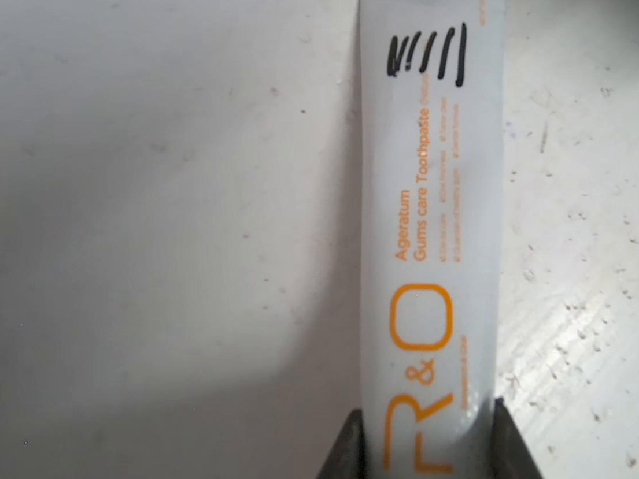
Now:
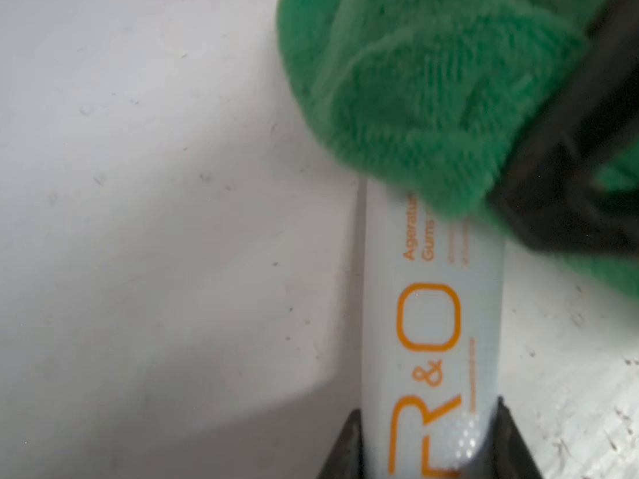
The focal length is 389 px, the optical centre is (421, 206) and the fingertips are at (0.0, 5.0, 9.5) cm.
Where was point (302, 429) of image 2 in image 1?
[288, 403]
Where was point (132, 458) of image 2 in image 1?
[117, 432]
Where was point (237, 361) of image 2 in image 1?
[213, 331]
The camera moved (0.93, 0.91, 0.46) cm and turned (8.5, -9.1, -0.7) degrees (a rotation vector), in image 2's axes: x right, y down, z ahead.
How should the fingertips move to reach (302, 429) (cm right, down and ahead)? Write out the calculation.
Same point in image 1: (288, 403)
Lens distortion: small
With the camera's turn undone = (288, 403) rotated by (-8.5, 9.1, 0.7) degrees = (343, 470)
Disparity in x = 343 - 302 = 41 px
Pixels from centre = 343 - 421 = -78 px
Depth = (focal length * move right - pixels from centre * move ahead) / disparity = (389 * 0.93 - (-78) * 0.46) / 41 = (361.77 - (-35.88)) / 41 = 397.65 / 41 = 9.7 cm
Right of the camera: about -3.0 cm
Down from the camera: about 5.2 cm
From the fingertips = (right, down, depth) - fingertips = (-3.0, 5.2, 9.7) - (0.0, 5.0, 9.5) = (-3.0, 0.2, 0.2) cm
Between the fingers? maybe
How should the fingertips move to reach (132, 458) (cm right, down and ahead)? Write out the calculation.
Same point in image 1: (117, 432)
Lens distortion: small
With the camera's turn undone = (117, 432) rotated by (-8.5, 9.1, 0.7) degrees = (180, 483)
Disparity in x = 180 - 132 = 48 px
Pixels from centre = 180 - 421 = -241 px
Depth = (focal length * move right - pixels from centre * move ahead) / disparity = (389 * 0.93 - (-241) * 0.46) / 48 = (361.77 - (-110.86)) / 48 = 472.63 / 48 = 9.8 cm
Right of the camera: about -7.3 cm
Down from the camera: about 6.0 cm
From the fingertips = (right, down, depth) - fingertips = (-7.3, 6.0, 9.8) - (0.0, 5.0, 9.5) = (-7.3, 1.0, 0.3) cm
Between the fingers? no
